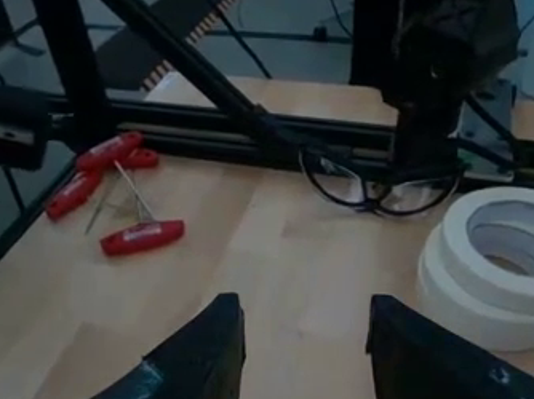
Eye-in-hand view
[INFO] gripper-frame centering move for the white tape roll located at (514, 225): Right by 0.19 metres and down by 0.09 metres
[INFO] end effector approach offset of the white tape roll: 0.28 metres
